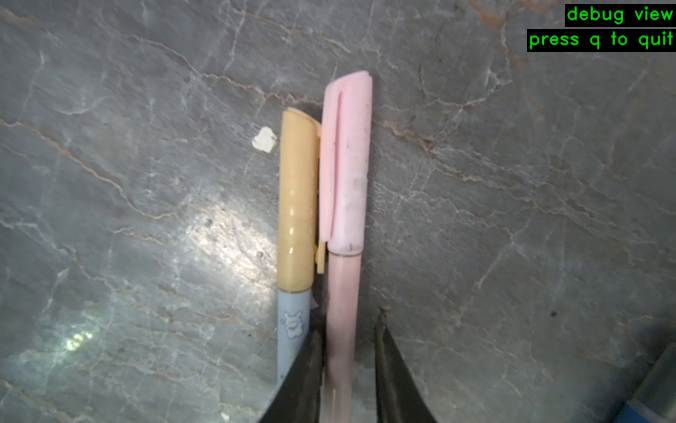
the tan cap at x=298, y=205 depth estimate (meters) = 0.08
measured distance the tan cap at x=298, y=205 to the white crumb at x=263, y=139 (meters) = 0.03
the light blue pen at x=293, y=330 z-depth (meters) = 0.09
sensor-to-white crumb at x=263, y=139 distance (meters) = 0.09
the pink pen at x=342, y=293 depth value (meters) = 0.08
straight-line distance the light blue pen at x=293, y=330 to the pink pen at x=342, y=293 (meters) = 0.02
